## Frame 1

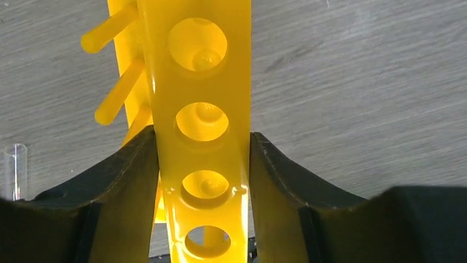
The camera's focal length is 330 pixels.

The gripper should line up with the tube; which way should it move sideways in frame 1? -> left
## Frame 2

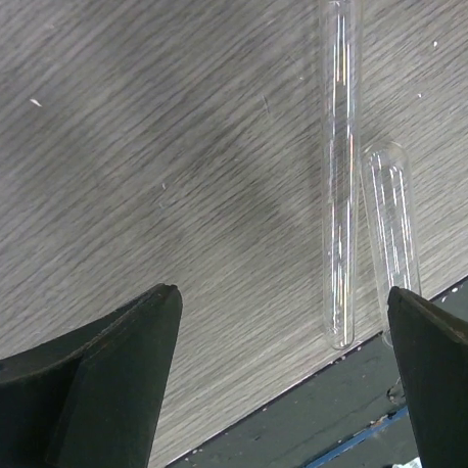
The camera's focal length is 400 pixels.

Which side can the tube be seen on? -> right
